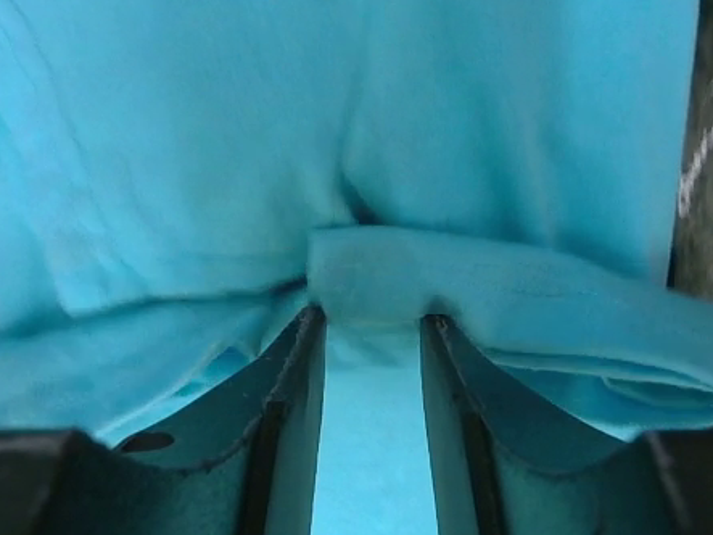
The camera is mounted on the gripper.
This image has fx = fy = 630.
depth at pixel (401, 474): 0.18 meters
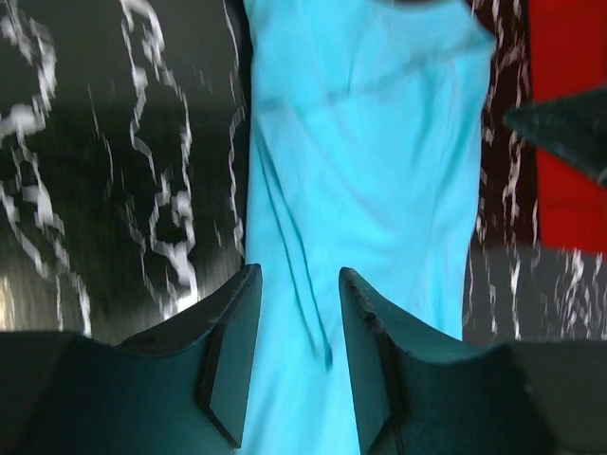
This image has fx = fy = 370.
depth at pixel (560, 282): 0.42 meters
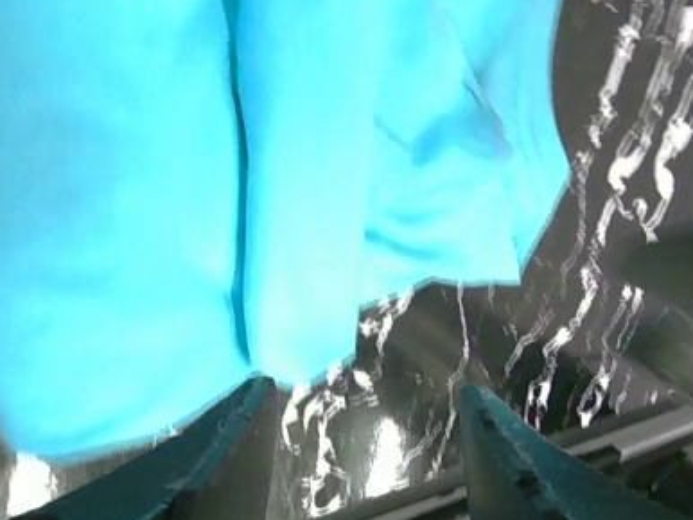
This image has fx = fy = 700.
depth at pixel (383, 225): 0.27 meters
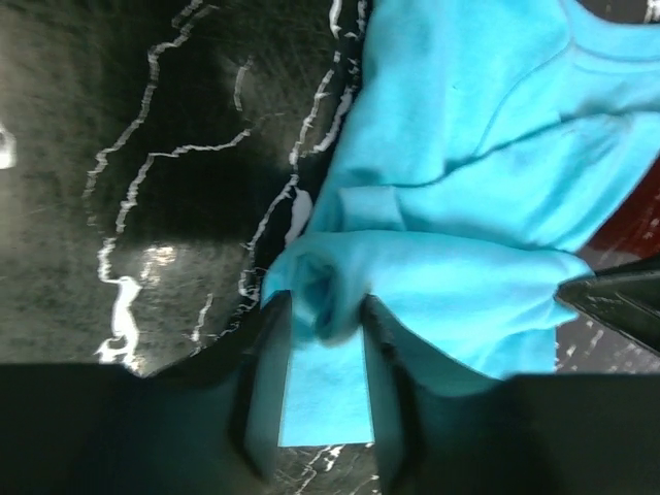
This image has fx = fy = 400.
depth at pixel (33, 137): 0.11 meters
